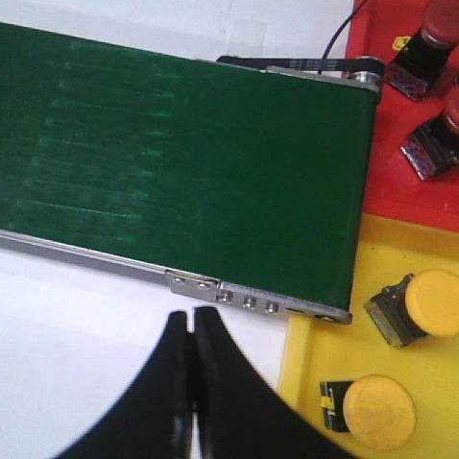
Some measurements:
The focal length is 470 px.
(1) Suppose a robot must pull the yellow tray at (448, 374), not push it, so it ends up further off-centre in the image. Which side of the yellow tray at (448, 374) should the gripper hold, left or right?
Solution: right
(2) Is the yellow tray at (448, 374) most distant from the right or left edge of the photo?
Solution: left
